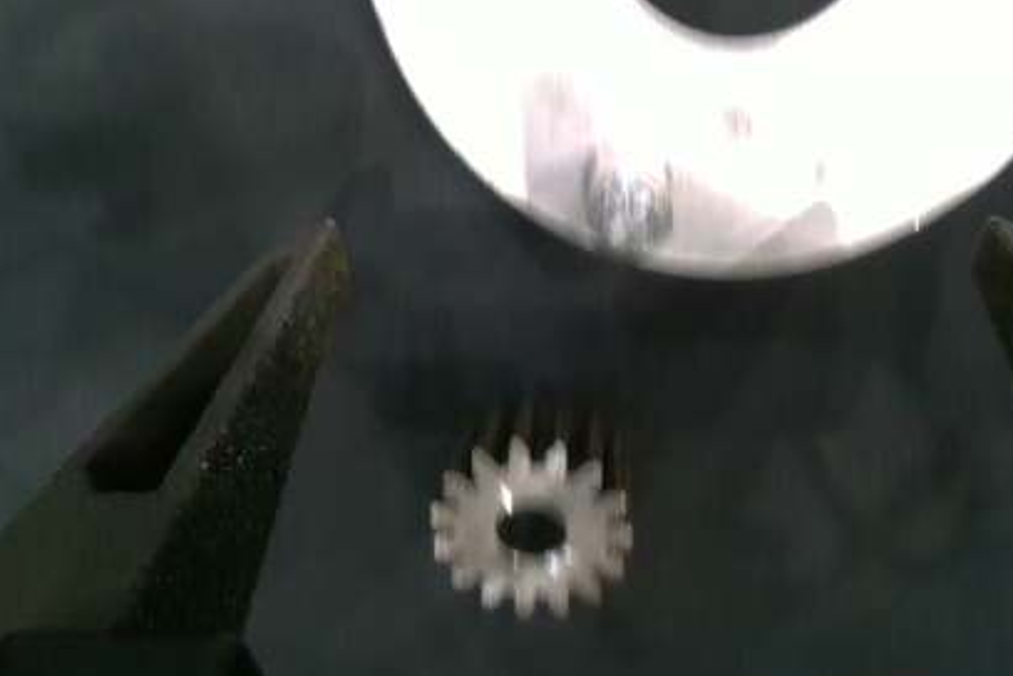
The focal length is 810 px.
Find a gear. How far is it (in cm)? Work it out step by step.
Pixel: (532, 528)
Edges: (524, 406), (537, 600)
Size in pixels = sqrt((537 - 524)^2 + (600 - 406)^2) = 194 px
Actual size: about 4.1 cm
Depth = focal length * actual size / size in pixels = 810 * 4.1 / 194 = 17.1 cm
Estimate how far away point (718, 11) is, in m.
0.150
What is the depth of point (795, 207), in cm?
15.7
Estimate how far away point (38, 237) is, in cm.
17.4
